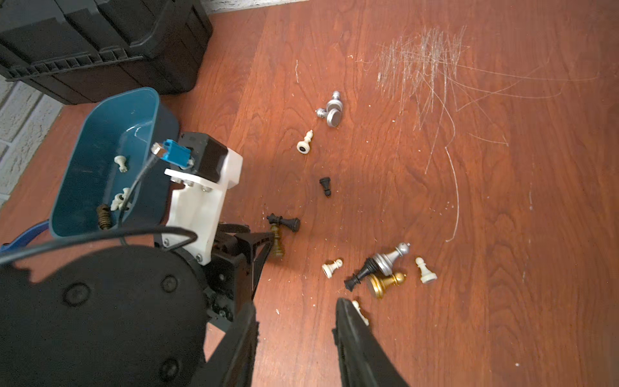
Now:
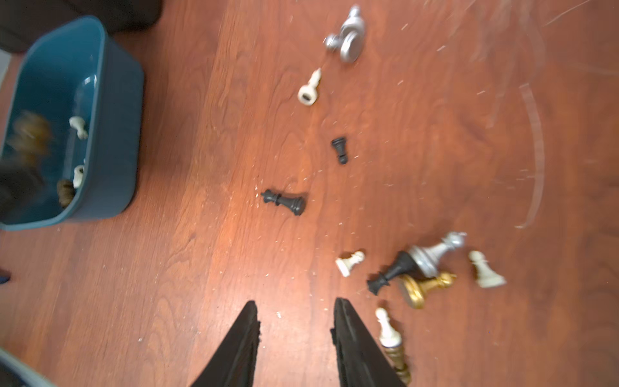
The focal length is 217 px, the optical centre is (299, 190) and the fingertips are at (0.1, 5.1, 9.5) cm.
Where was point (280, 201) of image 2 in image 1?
[282, 221]
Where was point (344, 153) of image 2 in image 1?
[328, 189]
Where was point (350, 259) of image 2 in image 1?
[332, 265]
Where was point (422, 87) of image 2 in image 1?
[382, 146]
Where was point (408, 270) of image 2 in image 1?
[373, 271]
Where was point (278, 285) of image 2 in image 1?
[277, 288]
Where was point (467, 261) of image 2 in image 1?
[415, 265]
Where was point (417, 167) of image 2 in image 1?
[379, 199]
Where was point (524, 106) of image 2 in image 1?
[446, 161]
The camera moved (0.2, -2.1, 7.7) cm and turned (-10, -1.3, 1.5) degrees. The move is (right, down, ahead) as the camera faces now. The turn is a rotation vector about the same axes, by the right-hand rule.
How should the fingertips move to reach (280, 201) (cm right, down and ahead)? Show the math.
Match in image 1: (282, 221)
Lens distortion: small, but non-square pixels can throw off triangulation
Depth by eye ≈ 21.4 cm
Right of the camera = (x - centre x) · depth / focal length = (280 - 299) · 21.4 / 217 = -1.9 cm
Down from the camera = (y - centre y) · depth / focal length = (201 - 190) · 21.4 / 217 = 1.1 cm
Offset = (right, down, depth) - fingertips = (-1.9, 1.1, 21.4) - (0.1, 5.1, 9.5) = (-2.0, -4.0, 11.9) cm
Between the fingers? no
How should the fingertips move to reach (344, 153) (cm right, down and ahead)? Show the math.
Match in image 1: (328, 189)
Lens distortion: small
With the camera's turn undone = (328, 189) rotated by (10, 1.3, -1.5) degrees = (333, 150)
Disparity in x = 333 - 344 = -11 px
Pixels from centre = 333 - 299 = 34 px
Depth = (focal length · move right - pixels from centre · move ahead) / disparity = (217 · 0.2 - 34 · 7.7) / (-11) = (43.4 - 261.8) / (-11) = -218.4 / (-11) = 19.9 cm
Right of the camera ≈ 4.1 cm
Down from the camera ≈ -3.1 cm
Offset = (right, down, depth) - fingertips = (4.1, -3.1, 19.9) - (0.1, 5.1, 9.5) = (4.0, -8.2, 10.4) cm
Between the fingers? no
